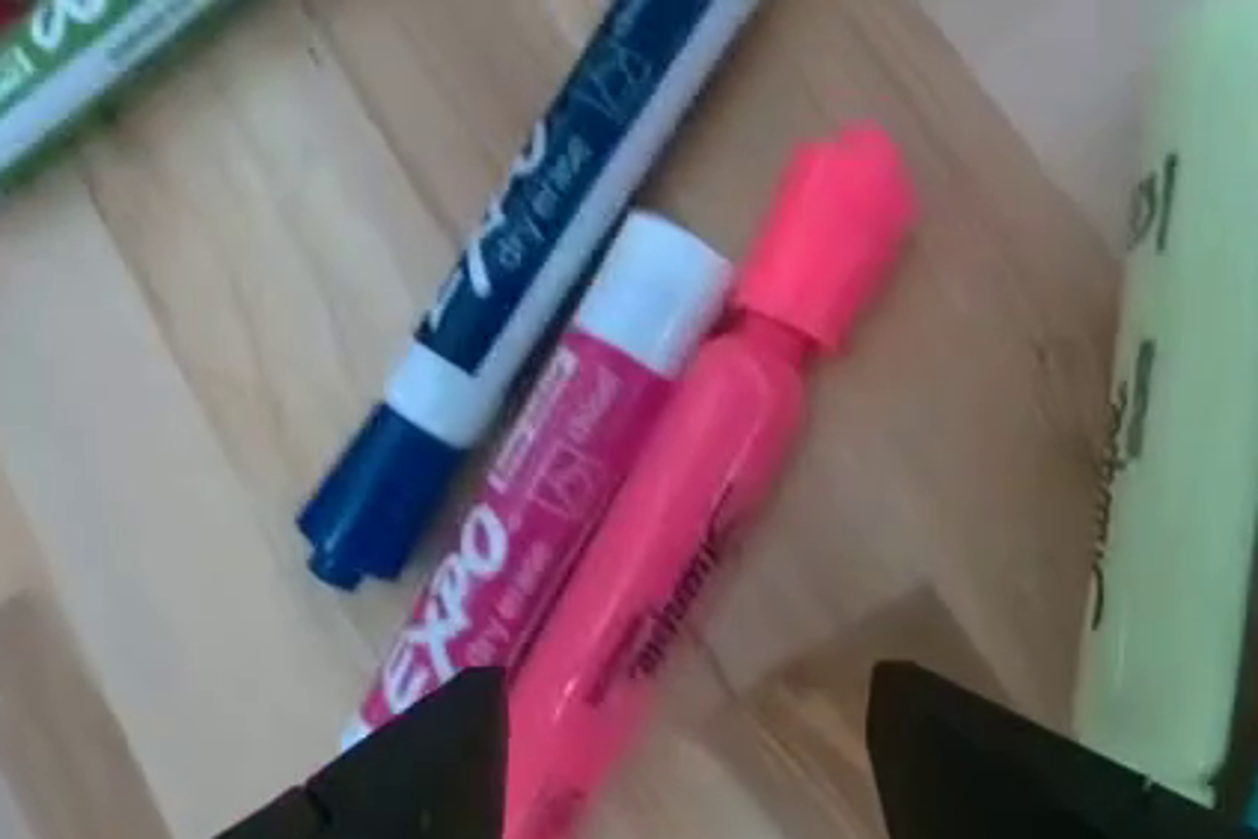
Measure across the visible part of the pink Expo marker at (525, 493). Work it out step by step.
Actual size ≈ 1.7 cm
Endpoints: (485, 471), (592, 531)
Size in the image = √((592 − 485)² + (531 − 471)²) = 123 px
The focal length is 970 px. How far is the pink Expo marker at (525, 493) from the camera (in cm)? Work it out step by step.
Distance from the camera = focal length × actual size ÷ size in the image = 970 × 1.7 ÷ 123 = 13.4 cm
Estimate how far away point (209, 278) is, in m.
0.17
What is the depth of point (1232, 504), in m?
0.11
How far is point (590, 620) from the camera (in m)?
0.13
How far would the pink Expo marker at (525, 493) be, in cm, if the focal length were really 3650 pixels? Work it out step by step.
Distance from the camera = focal length × actual size ÷ size in the image = 3650 × 1.7 ÷ 123 = 50.4 cm
